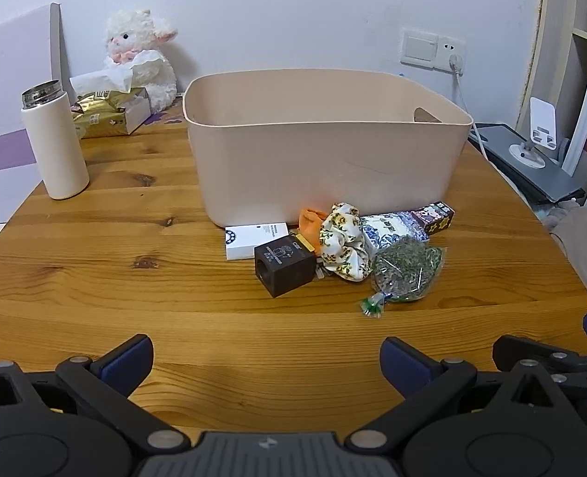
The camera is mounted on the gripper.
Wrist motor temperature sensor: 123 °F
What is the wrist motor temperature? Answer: The wrist motor temperature is 123 °F.
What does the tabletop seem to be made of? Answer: Wood
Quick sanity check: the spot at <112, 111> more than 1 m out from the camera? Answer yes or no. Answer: no
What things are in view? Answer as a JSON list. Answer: ["large beige bin", "small black box", "white and blue packet", "floral scrunchie", "orange item", "clear crinkly wrapper", "white tumbler", "plush toy", "gold package", "wall socket", "light switch", "white stand", "wooden table", "black gripper"]
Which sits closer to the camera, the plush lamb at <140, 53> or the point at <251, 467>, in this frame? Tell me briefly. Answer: The point at <251, 467>, by the look of it.
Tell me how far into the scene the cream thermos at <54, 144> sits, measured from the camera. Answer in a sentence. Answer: It's roughly 0.333 m from the lens.
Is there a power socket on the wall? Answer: Yes, there is.
